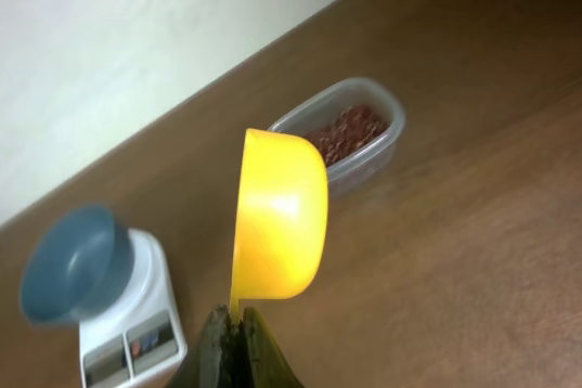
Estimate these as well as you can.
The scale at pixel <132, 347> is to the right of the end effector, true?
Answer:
Nope
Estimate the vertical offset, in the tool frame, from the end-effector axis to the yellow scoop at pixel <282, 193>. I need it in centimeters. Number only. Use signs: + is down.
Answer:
-3
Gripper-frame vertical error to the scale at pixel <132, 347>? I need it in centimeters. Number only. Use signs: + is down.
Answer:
29
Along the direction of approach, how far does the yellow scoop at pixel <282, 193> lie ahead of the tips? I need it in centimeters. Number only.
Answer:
2
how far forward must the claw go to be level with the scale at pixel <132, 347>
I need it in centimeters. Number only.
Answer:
25
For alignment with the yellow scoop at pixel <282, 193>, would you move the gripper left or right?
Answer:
right
